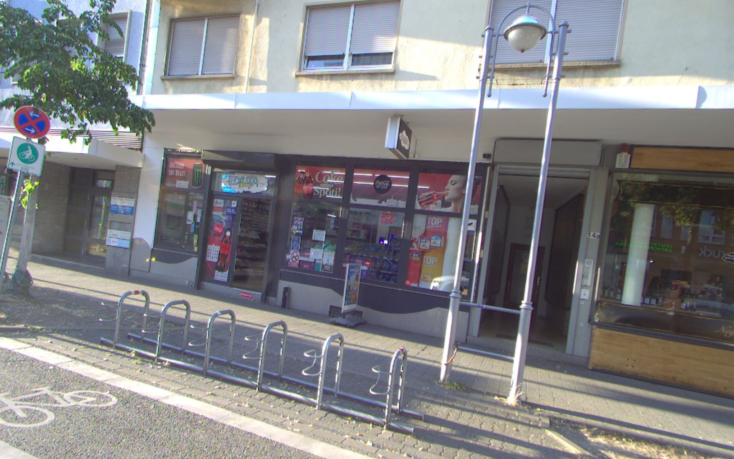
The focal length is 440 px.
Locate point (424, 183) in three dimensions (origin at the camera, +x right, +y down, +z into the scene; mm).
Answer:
(1105, -860, 8803)

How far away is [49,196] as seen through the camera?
1300cm

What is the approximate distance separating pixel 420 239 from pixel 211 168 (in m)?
5.28

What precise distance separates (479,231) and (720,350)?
156 inches

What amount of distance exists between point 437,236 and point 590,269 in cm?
264

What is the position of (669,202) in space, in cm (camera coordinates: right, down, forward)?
(482, -40, 741)

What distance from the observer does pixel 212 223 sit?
34.8 ft

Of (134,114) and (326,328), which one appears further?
(326,328)

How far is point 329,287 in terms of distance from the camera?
9.31 meters

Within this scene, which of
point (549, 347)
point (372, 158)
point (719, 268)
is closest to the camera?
point (549, 347)

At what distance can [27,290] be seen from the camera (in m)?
6.73

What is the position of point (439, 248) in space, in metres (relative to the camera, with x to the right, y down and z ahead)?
(1.38, 0.36, 8.64)

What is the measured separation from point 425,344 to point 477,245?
6.53 feet

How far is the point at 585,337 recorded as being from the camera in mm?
7662

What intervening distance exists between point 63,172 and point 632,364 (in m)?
15.4

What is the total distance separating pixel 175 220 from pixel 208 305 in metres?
3.27

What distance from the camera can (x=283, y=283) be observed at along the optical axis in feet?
31.8

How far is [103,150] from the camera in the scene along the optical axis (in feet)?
33.7

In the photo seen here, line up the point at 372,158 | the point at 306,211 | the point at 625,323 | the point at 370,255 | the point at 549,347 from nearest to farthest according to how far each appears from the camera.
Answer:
the point at 625,323
the point at 549,347
the point at 372,158
the point at 370,255
the point at 306,211

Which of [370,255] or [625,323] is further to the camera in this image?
[370,255]

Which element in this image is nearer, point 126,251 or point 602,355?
point 602,355

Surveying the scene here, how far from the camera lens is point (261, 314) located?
8.55 meters

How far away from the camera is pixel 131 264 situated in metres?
11.2
